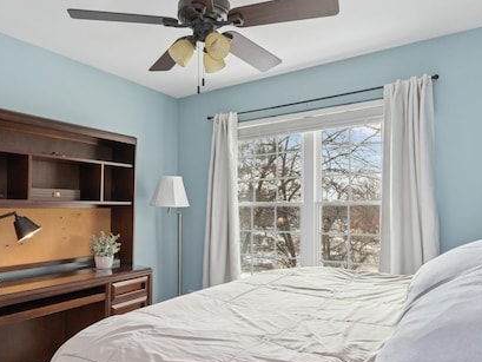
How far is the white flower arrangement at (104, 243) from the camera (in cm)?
337.1
